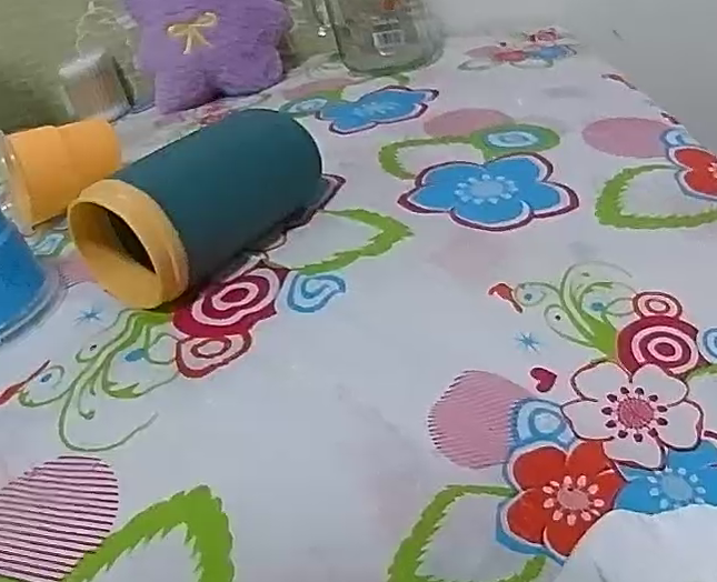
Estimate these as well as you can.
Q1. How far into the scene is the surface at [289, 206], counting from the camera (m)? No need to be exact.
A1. approx. 0.32 m

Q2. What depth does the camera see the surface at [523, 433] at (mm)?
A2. approx. 181 mm

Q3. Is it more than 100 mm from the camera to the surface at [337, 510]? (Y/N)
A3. Y

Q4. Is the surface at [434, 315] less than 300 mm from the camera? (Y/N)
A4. Y

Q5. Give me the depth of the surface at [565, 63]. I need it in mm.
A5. approx. 485 mm

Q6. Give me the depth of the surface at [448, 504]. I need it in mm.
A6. approx. 165 mm

